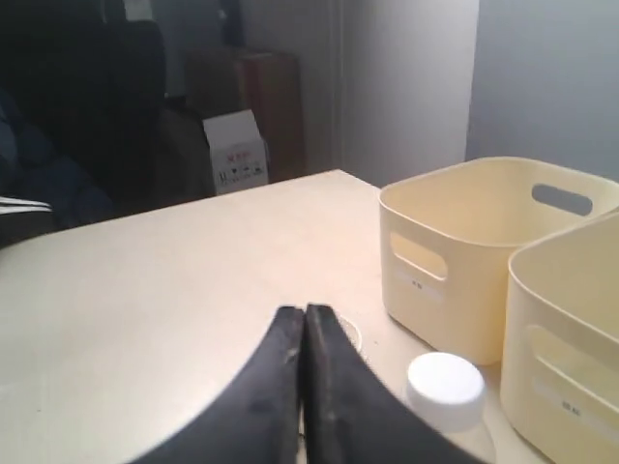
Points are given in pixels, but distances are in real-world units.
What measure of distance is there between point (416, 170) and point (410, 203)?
33.46 inches

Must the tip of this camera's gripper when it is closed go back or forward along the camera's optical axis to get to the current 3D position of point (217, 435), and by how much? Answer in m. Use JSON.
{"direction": "back", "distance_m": 0.055}

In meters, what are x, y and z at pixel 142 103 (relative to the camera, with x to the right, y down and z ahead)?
(-0.380, -0.248, 1.100)

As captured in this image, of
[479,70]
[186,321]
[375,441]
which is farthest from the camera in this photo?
[479,70]

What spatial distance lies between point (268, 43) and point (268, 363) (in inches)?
86.57

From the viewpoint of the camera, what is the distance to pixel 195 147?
5.705 ft

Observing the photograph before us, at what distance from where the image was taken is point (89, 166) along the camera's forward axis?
3.497ft

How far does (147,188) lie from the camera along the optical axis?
1.159 meters

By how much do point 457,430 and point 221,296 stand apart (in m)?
0.417

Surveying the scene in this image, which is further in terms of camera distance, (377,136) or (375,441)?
(377,136)

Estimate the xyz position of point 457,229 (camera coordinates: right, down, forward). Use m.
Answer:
(0.198, 0.023, 0.631)

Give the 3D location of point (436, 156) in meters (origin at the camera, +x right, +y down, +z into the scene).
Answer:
(0.348, -0.151, 1.294)

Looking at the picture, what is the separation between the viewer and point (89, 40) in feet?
3.327

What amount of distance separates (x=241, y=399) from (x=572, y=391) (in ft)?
1.094

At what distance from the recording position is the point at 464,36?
43.37 inches

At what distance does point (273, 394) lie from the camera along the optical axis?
77 millimetres

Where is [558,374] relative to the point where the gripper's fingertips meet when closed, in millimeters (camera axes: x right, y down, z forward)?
(176, 82, 218)

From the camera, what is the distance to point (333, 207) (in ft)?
2.862

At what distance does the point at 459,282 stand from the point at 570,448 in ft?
0.480

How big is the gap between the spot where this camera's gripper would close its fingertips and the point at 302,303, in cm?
47.4

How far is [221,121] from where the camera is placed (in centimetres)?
169.4

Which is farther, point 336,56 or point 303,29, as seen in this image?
point 303,29

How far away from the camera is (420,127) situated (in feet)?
4.357

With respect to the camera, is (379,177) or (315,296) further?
(379,177)

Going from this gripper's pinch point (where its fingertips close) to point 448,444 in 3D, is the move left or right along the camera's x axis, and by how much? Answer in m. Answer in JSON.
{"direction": "right", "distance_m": 0.019}

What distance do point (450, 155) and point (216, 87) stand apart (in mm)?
1169

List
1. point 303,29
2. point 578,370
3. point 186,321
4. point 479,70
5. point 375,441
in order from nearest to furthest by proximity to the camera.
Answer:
point 375,441 < point 578,370 < point 186,321 < point 479,70 < point 303,29
